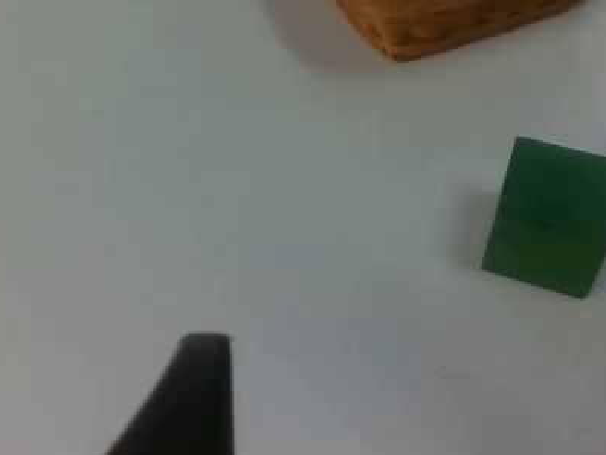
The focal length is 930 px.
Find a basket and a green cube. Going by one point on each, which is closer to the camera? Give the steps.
Basket: at (480, 6), depth ≈ 51.1 cm
Green cube: at (551, 219), depth ≈ 41.6 cm
Comparison: 41.6 < 51.1
Answer: green cube
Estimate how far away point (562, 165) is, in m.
0.434
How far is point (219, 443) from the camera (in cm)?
8.8
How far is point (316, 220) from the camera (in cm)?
47.8
